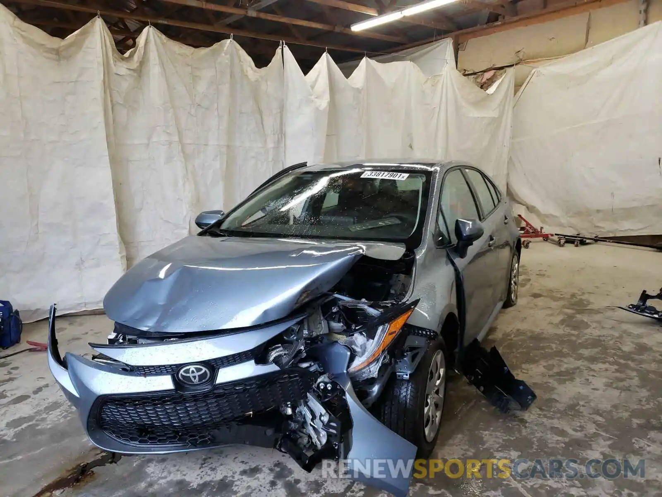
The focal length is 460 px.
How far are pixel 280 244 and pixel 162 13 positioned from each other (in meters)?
6.54

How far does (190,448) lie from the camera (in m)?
1.63

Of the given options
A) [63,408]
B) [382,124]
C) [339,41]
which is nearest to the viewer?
[63,408]

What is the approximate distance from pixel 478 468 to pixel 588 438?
0.64m

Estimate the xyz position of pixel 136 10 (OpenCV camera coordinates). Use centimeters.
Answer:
(-290, -355, 680)

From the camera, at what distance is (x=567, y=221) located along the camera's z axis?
7297 millimetres

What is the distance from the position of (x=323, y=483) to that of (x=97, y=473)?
1007mm

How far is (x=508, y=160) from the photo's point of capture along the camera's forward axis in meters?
7.61

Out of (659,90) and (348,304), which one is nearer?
(348,304)

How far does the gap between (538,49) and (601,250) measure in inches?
131

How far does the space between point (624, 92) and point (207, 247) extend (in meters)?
6.52

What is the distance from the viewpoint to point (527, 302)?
167 inches

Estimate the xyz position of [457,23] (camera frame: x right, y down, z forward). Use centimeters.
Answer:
(218, -387, 786)

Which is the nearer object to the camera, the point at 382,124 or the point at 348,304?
the point at 348,304

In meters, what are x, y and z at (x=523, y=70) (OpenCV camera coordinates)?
(3.11, -2.87, 7.36)

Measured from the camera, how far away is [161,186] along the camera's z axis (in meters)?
4.27

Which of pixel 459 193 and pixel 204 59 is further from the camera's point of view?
pixel 204 59

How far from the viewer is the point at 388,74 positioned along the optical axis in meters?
5.59

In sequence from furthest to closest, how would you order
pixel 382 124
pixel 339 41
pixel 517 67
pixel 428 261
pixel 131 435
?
pixel 339 41, pixel 517 67, pixel 382 124, pixel 428 261, pixel 131 435

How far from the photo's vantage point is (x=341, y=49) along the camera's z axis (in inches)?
314

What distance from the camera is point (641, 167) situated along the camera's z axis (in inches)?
247

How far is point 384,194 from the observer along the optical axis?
2.56m

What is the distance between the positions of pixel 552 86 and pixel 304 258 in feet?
22.0
